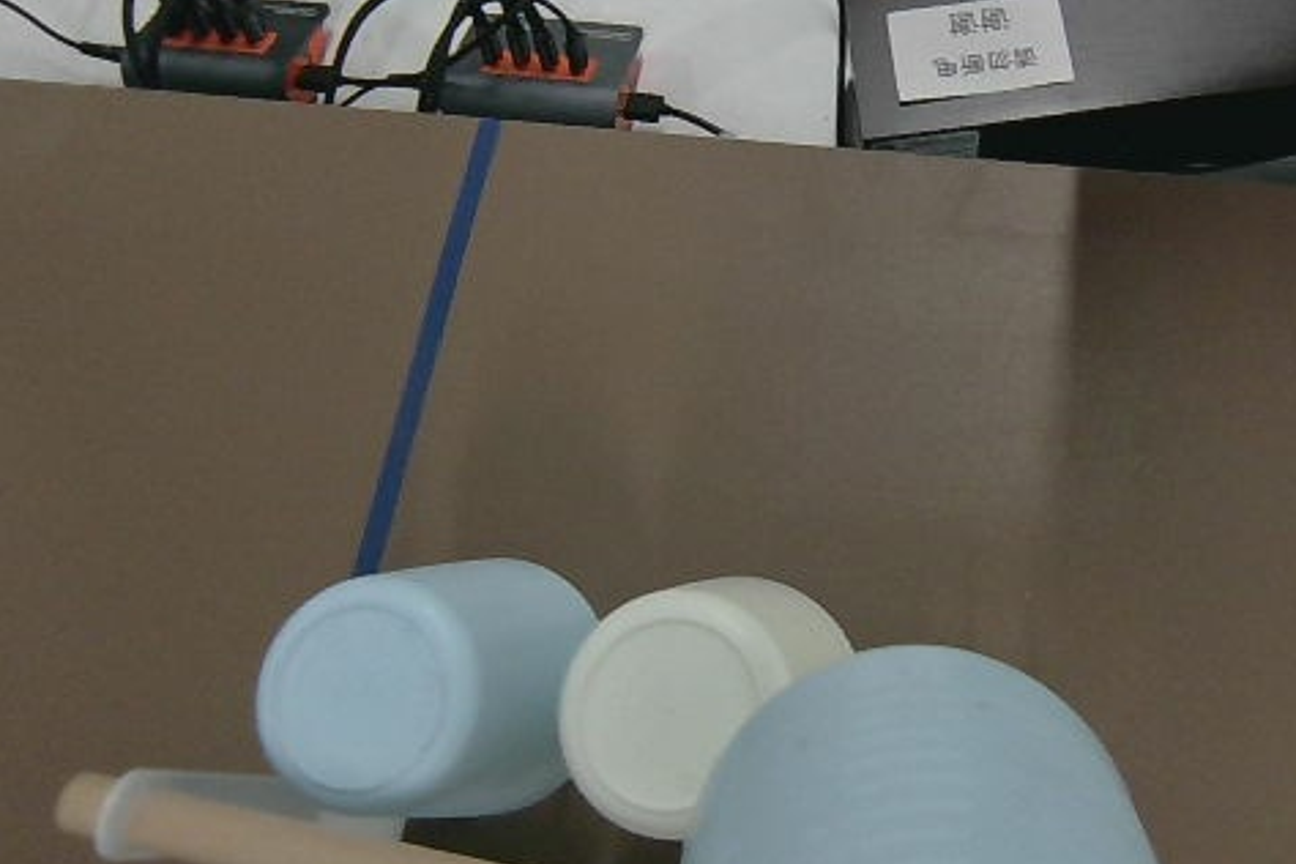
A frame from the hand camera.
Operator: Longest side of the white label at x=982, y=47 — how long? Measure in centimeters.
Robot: 8.0 cm
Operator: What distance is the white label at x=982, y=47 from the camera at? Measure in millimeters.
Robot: 581 mm
